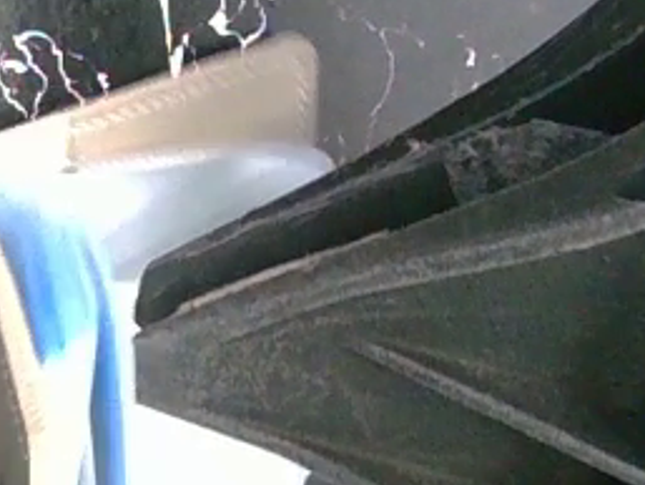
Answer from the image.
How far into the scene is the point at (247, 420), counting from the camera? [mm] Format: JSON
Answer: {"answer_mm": 165}
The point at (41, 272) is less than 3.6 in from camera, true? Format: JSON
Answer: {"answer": false}
